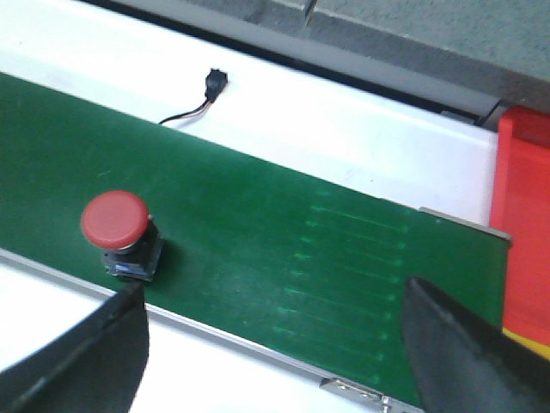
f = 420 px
Operator: Along the gripper's pointing direction, would the red button lie beyond a 3 inches advance?
Robot: Yes.
Operator: How far are the gripper fingertips from the red tray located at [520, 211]? Roughly is fine. Say it as you would aloud.
Robot: Sixteen inches.
Operator: Is the red button left or right of the gripper, and by how much? Roughly is fine. Say it as you would aloud.
Robot: Left by four inches.
